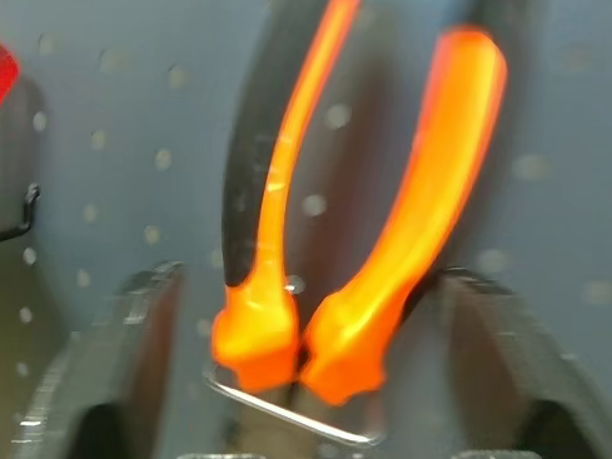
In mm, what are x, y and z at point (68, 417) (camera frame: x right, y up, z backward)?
(-36, -29, -71)

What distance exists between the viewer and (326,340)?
120 mm

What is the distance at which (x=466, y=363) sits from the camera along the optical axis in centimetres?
10.6

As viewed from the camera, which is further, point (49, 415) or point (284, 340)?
point (284, 340)

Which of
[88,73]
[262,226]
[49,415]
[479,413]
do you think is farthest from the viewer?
[88,73]

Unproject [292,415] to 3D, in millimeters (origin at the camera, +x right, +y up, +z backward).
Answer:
(-4, -58, -152)

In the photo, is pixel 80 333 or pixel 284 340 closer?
pixel 284 340

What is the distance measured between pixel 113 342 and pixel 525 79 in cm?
10.7

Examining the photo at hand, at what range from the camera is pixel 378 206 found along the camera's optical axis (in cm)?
13.5

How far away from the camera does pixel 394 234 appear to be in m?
0.12

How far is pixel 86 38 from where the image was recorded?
5.94 inches

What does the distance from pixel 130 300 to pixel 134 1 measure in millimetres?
93

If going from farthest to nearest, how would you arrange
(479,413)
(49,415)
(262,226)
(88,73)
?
1. (88,73)
2. (262,226)
3. (479,413)
4. (49,415)

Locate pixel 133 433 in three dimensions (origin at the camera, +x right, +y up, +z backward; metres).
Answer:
(-0.030, -0.035, -0.082)

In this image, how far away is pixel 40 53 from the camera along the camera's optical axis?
157mm

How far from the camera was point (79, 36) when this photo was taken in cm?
15.1

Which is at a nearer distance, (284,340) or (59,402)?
(59,402)

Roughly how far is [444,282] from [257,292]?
1.81 inches

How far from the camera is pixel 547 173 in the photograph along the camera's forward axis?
0.12 metres

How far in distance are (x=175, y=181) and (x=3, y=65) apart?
6.4cm

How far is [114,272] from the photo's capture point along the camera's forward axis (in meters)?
0.17

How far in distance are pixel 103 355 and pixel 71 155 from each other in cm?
9.9

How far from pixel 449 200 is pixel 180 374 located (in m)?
0.11
